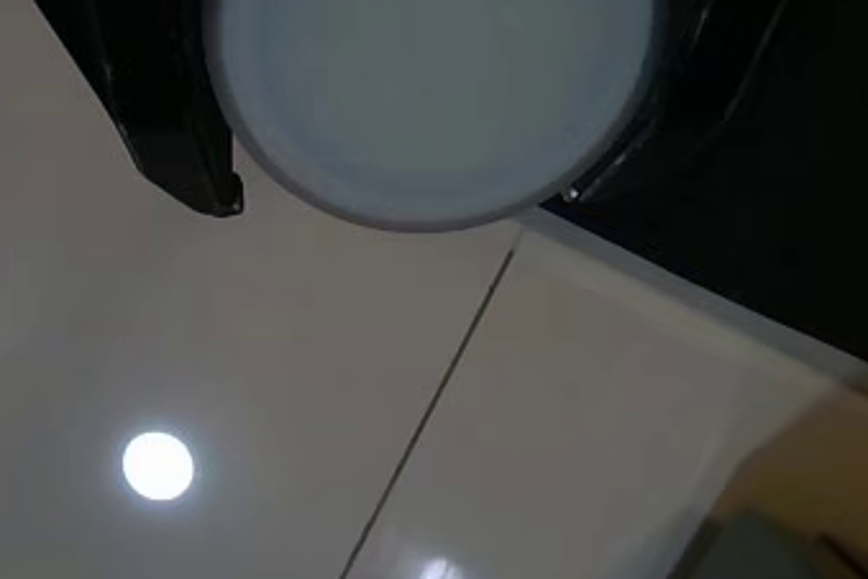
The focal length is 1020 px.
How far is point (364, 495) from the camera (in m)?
0.730
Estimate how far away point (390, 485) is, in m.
0.727
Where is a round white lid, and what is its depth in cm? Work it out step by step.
Position in the image: (431, 26)
Endpoints: (211, 16), (656, 16)
Apparent span = 656 - 211 = 445 px
Actual span ≈ 3.1 cm
Distance = focal length × actual span / apparent span = 1020 × 3.1 / 445 = 7.1 cm
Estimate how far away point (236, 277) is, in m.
0.706
